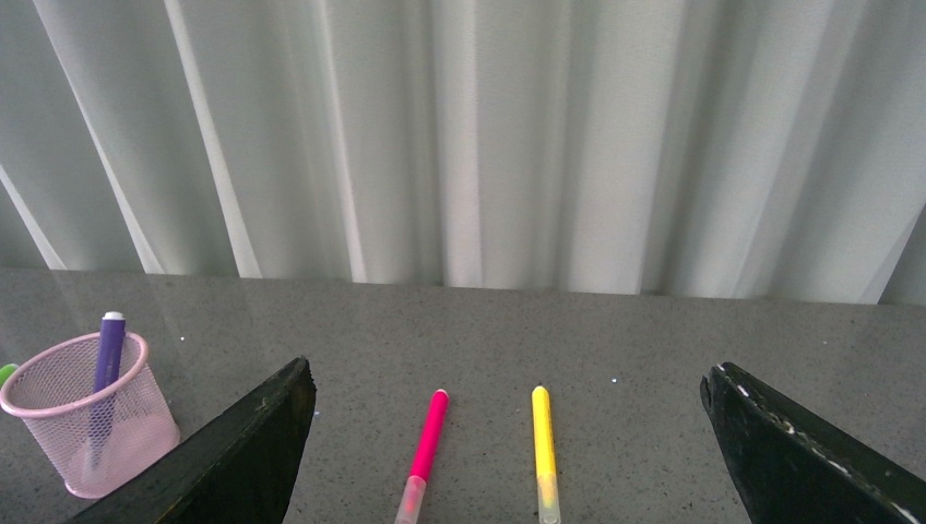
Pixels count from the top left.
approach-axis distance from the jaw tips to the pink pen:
5.8 inches
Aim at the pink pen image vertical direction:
Down
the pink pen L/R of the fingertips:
Left
